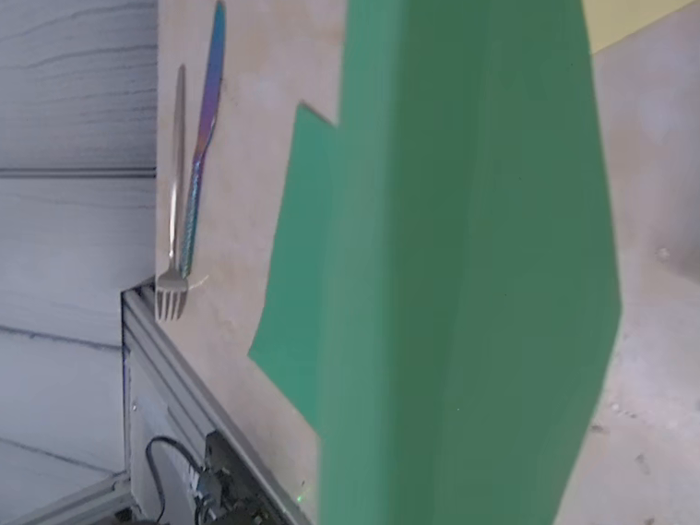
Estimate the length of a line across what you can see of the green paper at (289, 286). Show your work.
True size ≈ 19.7 cm
Endpoints: (283, 393), (301, 106)
Size in pixels = √((301 − 283)² + (393 − 106)²) = 288 px
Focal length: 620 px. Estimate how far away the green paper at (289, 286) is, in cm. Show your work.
Depth = focal length × true size ÷ size in pixels = 620 × 19.7 ÷ 288 = 42.4 cm
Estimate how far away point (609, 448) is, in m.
0.261
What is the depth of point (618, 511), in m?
0.264
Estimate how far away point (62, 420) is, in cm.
71.5
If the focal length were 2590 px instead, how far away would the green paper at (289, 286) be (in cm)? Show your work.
Depth = focal length × true size ÷ size in pixels = 2590 × 19.7 ÷ 288 = 177.2 cm
